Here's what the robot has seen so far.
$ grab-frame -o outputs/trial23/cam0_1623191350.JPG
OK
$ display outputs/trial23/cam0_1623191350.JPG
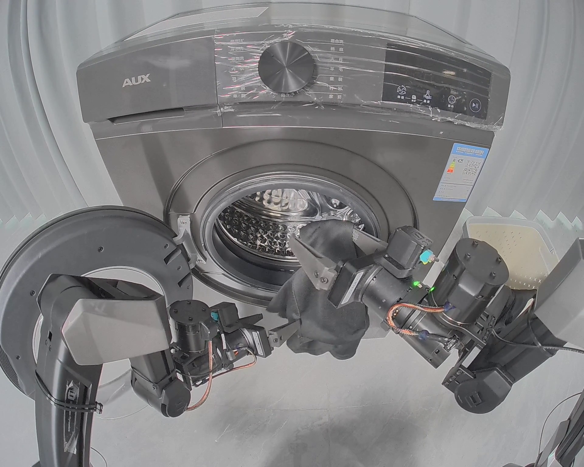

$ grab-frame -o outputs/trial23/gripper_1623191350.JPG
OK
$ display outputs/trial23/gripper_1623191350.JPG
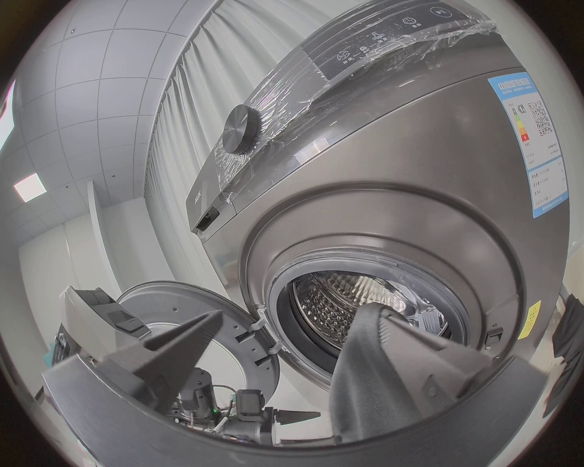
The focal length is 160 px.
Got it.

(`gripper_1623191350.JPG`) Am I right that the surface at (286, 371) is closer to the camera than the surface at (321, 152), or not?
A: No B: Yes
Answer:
A
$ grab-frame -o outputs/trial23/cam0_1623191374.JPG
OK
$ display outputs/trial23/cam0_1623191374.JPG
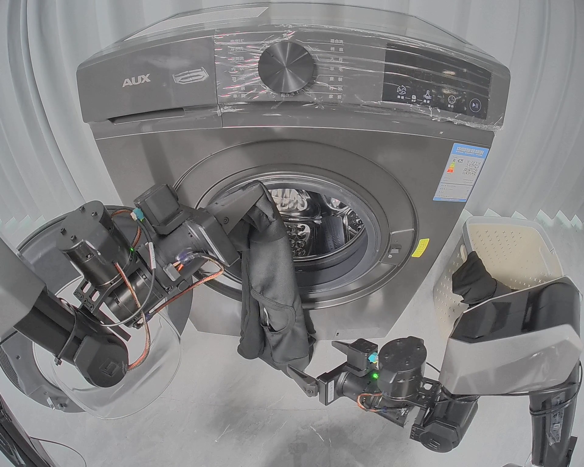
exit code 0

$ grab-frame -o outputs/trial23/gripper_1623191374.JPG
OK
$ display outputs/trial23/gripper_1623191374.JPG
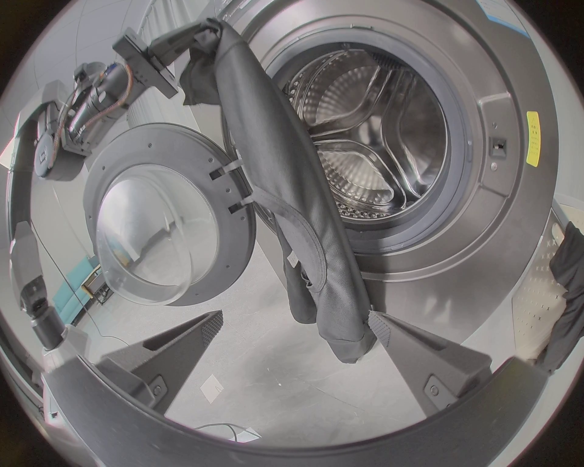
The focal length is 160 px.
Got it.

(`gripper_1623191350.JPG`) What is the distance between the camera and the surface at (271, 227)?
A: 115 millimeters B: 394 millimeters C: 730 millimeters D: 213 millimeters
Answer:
D
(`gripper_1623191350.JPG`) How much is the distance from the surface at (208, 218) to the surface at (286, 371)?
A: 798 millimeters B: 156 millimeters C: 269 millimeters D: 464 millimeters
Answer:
D
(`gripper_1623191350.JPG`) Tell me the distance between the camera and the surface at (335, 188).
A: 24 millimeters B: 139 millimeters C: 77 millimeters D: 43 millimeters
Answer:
B
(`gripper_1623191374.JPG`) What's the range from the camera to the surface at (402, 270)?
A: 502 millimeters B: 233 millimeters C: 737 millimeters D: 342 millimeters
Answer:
B
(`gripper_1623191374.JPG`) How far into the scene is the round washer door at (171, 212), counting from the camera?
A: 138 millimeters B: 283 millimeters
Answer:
B
